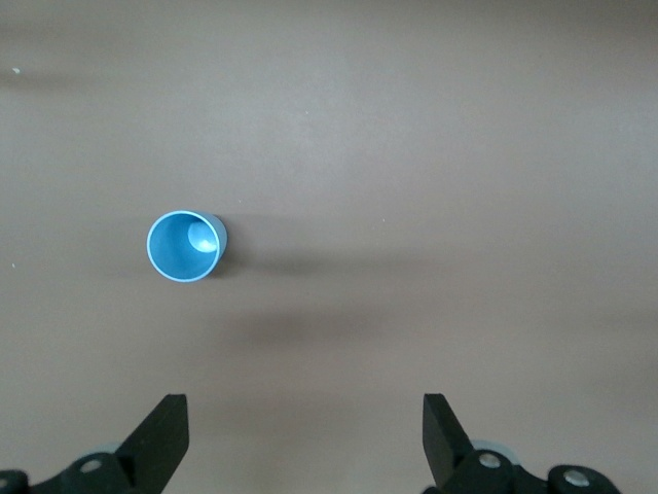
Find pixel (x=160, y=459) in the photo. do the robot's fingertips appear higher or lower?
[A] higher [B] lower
[A] higher
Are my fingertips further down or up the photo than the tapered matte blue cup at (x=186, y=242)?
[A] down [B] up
[A] down
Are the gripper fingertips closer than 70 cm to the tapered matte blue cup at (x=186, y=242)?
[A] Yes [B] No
[A] Yes
